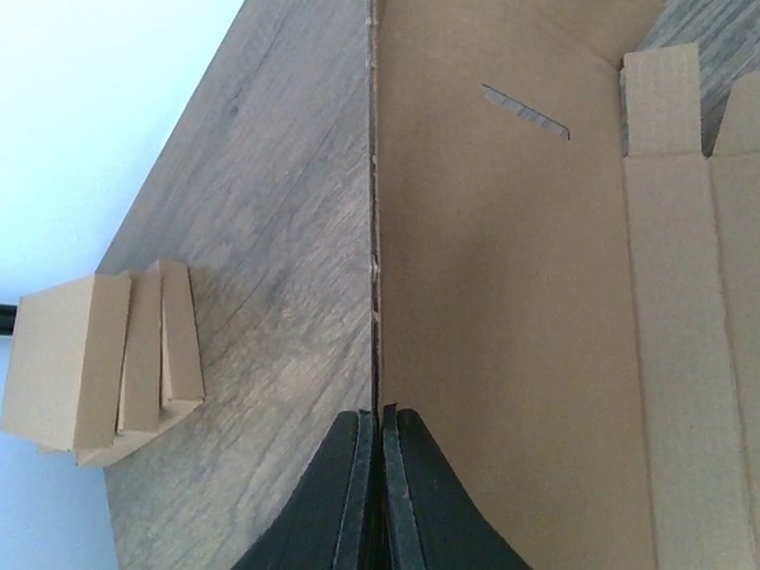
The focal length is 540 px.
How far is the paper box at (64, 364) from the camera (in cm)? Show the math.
Real size ≈ 12.9 cm
Edge pixels: (55, 448), (73, 283)
Size in the image = √((73 − 55)² + (448 − 283)²) = 166 px
Depth = focal length × real size / size in the image = 540 × 12.9 / 166 = 42.0 cm
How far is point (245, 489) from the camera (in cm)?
39.5
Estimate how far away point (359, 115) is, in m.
0.377
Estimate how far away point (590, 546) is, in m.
0.146
